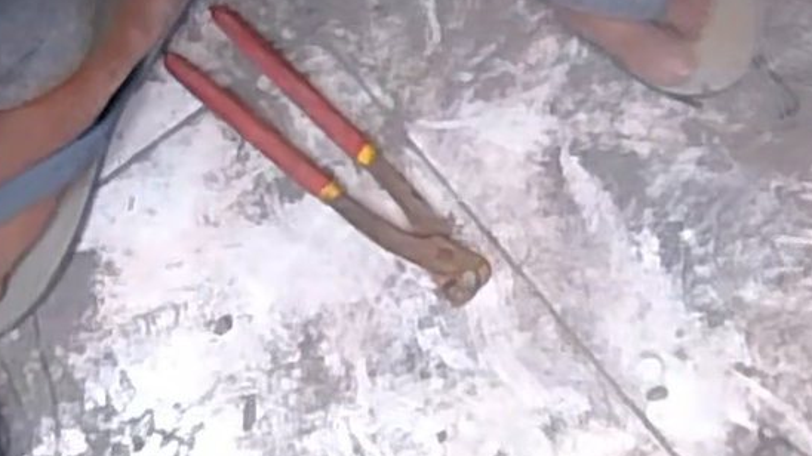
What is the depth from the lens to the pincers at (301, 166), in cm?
63.7
